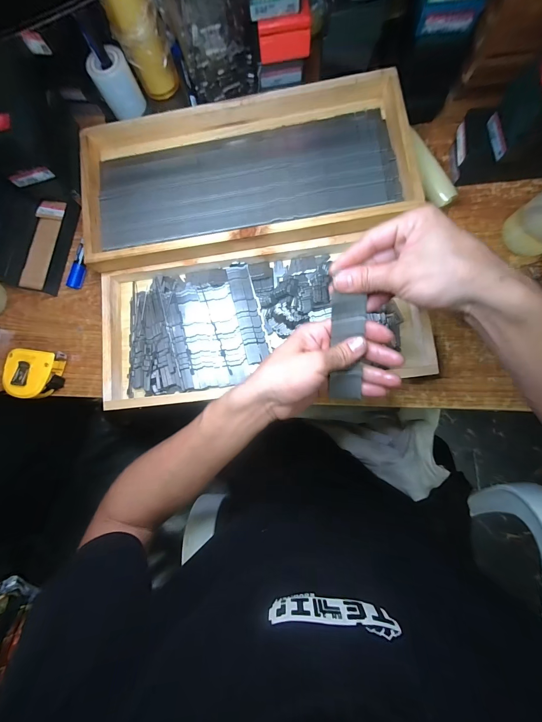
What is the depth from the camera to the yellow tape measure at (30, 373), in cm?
40.9
